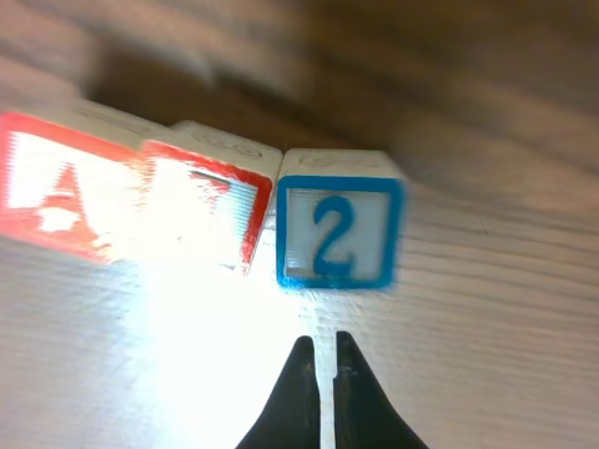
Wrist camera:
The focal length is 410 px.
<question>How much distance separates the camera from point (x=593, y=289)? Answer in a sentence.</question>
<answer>It's about 5.3 inches away.</answer>
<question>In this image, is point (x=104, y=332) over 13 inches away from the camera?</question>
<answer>No.</answer>
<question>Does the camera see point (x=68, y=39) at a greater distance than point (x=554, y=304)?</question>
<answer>No.</answer>
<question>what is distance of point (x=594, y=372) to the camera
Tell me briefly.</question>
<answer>Roughly 5.7 inches.</answer>
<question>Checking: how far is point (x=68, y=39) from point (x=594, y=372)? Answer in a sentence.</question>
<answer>They're about 8.1 inches apart.</answer>
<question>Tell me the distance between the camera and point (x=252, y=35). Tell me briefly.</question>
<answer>Looks like 4.3 inches.</answer>
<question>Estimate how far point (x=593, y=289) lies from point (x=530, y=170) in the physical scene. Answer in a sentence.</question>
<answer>My estimate is 2.0 inches.</answer>
